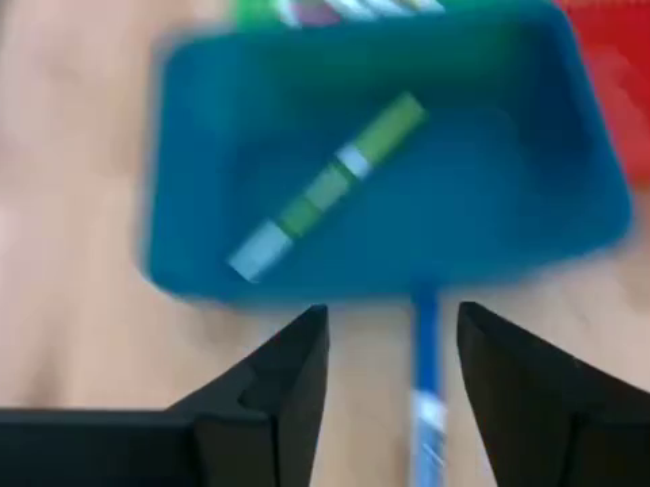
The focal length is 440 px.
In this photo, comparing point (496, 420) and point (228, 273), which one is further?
point (228, 273)

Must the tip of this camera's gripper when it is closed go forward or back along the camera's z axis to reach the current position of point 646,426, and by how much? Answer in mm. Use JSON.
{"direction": "back", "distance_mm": 63}

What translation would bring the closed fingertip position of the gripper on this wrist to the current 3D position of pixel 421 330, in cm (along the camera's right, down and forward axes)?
(3.0, 2.2, 9.9)

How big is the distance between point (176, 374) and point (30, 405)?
75mm

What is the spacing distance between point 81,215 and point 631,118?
314mm

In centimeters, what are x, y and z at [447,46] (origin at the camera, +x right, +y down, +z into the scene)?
(5.9, -9.5, 20.9)

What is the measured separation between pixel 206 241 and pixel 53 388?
111mm

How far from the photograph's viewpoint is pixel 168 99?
19.1 centimetres

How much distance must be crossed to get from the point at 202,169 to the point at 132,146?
0.09m

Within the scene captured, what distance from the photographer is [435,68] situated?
221mm

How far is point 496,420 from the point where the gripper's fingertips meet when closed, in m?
0.03

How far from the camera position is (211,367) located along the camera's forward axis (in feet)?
0.71

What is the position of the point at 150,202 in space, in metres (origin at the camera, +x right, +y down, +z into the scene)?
(-0.067, -0.016, 0.173)

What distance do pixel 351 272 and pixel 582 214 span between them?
112mm

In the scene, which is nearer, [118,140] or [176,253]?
[176,253]

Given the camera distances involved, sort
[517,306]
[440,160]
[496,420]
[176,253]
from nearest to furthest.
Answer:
1. [496,420]
2. [176,253]
3. [517,306]
4. [440,160]

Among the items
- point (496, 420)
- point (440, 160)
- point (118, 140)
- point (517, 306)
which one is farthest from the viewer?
point (118, 140)

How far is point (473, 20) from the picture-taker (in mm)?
196

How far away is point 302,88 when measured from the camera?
0.763 feet

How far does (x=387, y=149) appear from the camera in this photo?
24.5 cm

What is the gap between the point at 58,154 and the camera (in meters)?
0.27

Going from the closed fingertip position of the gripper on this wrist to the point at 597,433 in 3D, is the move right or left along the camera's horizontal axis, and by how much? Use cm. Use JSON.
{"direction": "right", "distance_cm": 1.8}

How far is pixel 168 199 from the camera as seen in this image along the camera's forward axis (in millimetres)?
181

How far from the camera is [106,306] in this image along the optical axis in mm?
236

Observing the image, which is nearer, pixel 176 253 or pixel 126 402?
pixel 176 253

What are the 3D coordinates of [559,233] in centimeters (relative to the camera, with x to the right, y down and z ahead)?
(11.8, -0.5, 21.3)

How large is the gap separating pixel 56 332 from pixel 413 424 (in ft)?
0.62
